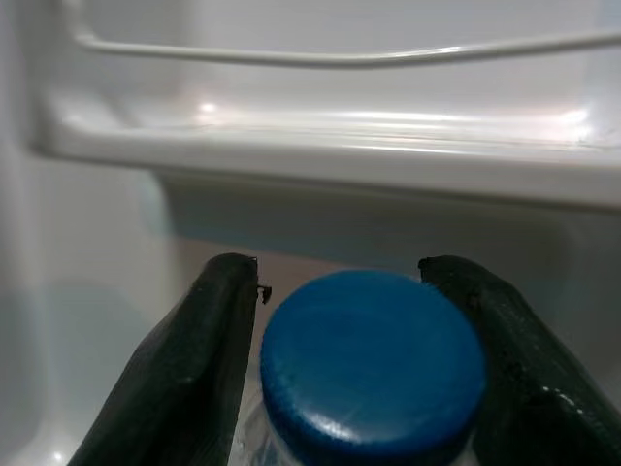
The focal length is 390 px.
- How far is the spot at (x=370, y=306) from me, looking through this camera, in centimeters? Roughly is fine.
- Around 7 cm
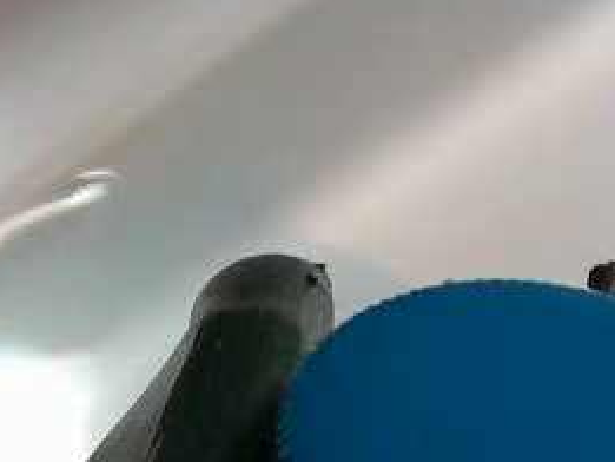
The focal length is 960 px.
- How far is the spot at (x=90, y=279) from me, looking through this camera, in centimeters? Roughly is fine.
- Around 30 cm
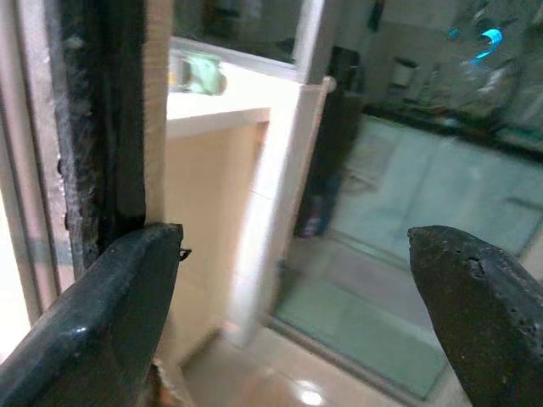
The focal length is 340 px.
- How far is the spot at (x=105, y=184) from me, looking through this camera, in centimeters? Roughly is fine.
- Around 8 cm
